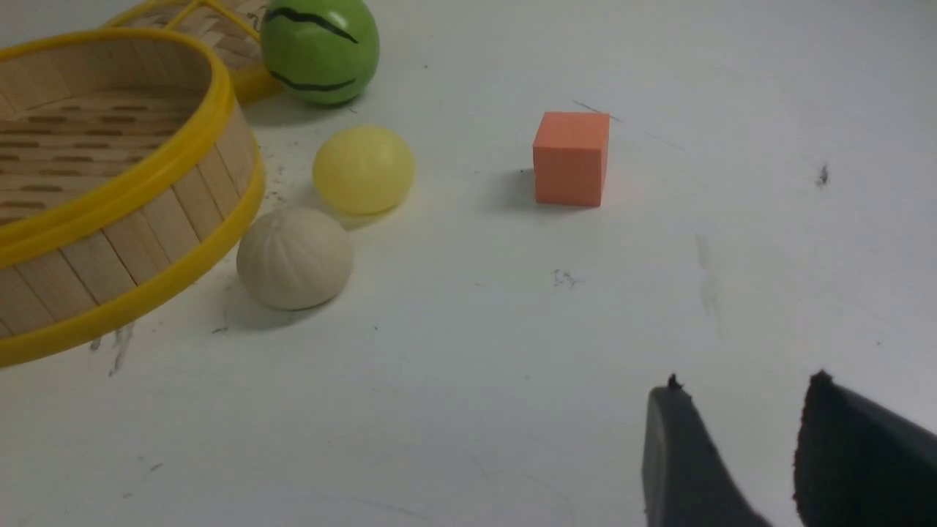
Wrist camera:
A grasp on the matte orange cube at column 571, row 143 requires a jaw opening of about 36 mm.
